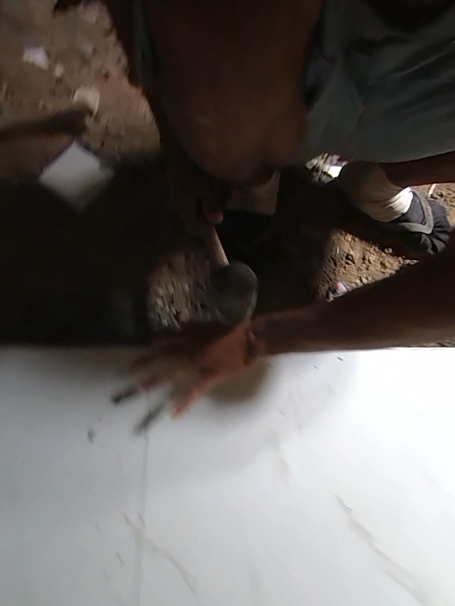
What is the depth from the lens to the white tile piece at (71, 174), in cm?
59.0
